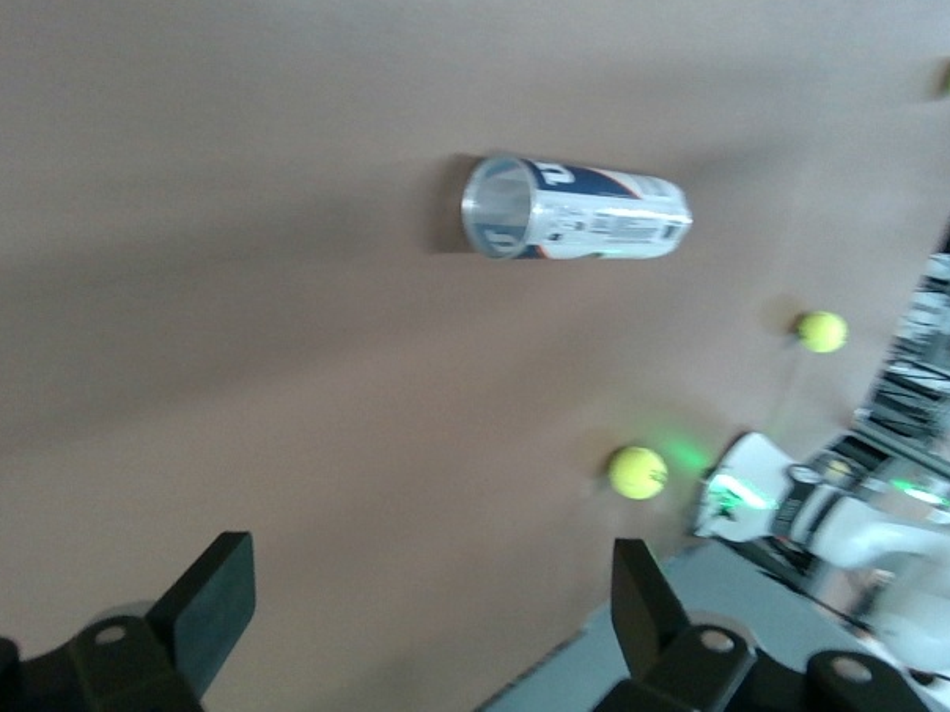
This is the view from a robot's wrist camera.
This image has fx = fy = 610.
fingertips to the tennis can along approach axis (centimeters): 30
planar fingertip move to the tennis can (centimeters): 8 to the right; 13 up
